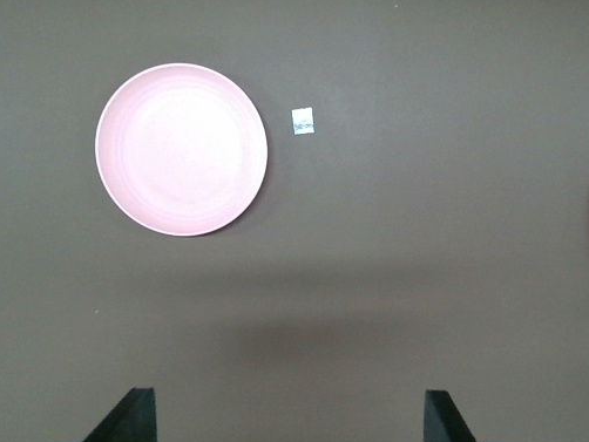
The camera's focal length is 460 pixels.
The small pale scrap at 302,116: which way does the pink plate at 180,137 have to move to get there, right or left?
right
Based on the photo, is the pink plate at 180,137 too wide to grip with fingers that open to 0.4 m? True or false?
false
